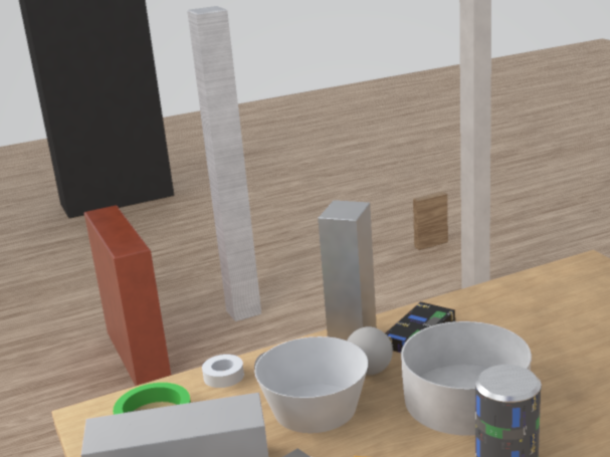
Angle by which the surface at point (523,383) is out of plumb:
90 degrees
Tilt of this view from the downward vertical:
67 degrees
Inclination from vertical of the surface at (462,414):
2 degrees
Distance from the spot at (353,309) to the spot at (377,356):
8.9 centimeters
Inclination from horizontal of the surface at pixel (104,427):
0 degrees
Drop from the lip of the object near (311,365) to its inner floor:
6.4 centimeters
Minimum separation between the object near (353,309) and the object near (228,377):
12.9 centimeters
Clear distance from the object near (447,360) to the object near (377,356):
3.2 centimeters
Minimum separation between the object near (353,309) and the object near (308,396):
6.8 centimeters
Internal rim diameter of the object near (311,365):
14.4 centimeters
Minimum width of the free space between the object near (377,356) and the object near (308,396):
1.3 centimeters
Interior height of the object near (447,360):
6.7 centimeters
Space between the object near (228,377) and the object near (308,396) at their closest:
6.9 centimeters
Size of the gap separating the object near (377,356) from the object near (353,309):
1.1 centimeters
